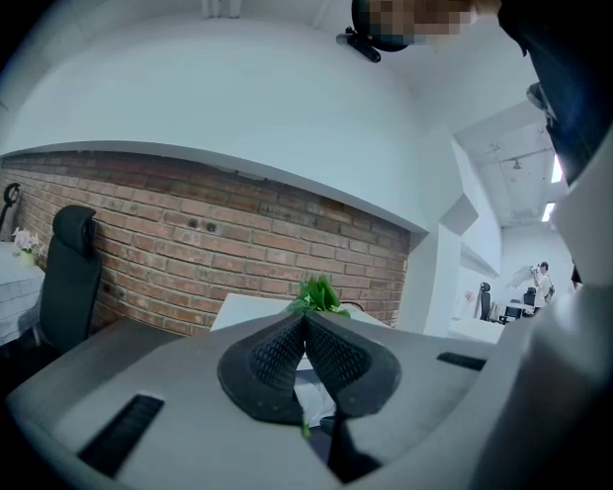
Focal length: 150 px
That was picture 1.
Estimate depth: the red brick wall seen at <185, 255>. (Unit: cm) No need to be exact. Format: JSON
{"result_cm": 45}
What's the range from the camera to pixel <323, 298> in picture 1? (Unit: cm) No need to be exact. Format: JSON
{"result_cm": 30}
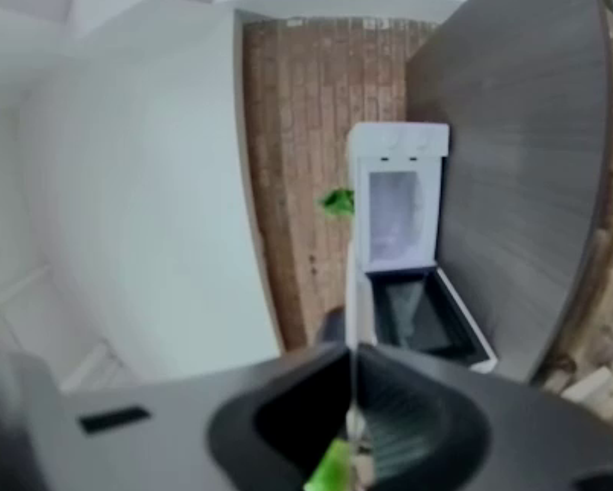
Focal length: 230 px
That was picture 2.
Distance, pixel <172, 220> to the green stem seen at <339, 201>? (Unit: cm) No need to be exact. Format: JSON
{"result_cm": 73}
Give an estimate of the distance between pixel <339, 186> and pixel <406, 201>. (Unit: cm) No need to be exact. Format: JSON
{"result_cm": 30}
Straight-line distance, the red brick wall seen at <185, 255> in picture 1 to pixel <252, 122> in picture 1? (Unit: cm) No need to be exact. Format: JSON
{"result_cm": 53}
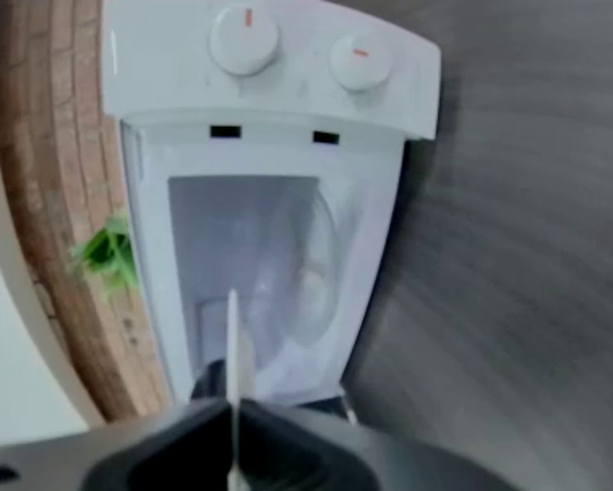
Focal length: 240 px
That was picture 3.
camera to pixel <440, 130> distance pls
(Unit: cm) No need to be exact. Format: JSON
{"result_cm": 20}
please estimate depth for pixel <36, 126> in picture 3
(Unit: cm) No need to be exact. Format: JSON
{"result_cm": 30}
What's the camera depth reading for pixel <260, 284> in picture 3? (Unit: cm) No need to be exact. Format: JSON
{"result_cm": 52}
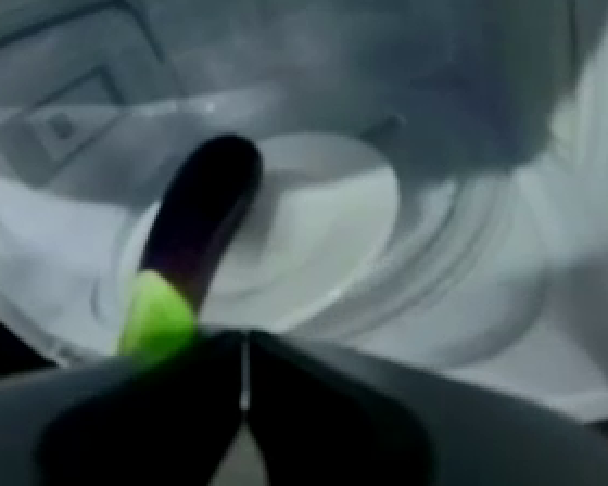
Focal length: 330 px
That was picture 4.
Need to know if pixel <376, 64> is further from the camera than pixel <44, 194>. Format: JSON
{"result": true}
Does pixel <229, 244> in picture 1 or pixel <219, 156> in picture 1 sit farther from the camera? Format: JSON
{"result": "pixel <229, 244> in picture 1"}
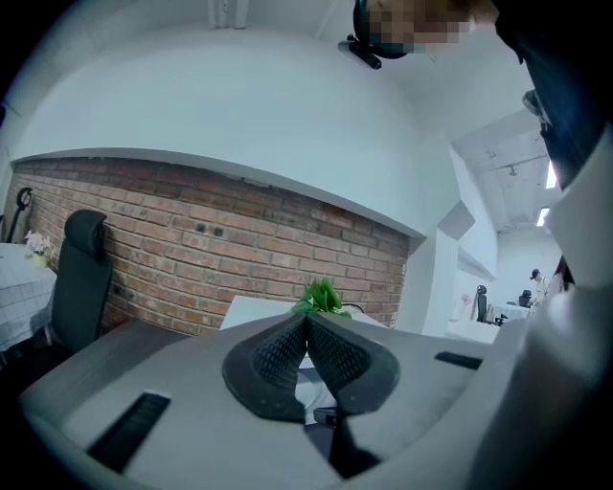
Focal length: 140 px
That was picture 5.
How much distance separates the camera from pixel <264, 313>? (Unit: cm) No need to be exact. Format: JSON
{"result_cm": 33}
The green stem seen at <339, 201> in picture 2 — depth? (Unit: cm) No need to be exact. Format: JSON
{"result_cm": 66}
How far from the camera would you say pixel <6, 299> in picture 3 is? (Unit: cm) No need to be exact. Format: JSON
{"result_cm": 27}
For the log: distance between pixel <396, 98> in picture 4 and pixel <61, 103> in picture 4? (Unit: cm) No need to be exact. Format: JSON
{"result_cm": 26}
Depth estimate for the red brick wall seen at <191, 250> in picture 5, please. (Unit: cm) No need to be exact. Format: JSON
{"result_cm": 46}
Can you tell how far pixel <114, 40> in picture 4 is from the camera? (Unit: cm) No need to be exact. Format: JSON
{"result_cm": 23}
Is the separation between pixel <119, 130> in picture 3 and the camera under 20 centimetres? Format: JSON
{"result": true}
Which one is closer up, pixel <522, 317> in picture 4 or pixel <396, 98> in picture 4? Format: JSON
{"result": "pixel <522, 317> in picture 4"}
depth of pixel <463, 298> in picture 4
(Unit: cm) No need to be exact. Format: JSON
{"result_cm": 12}
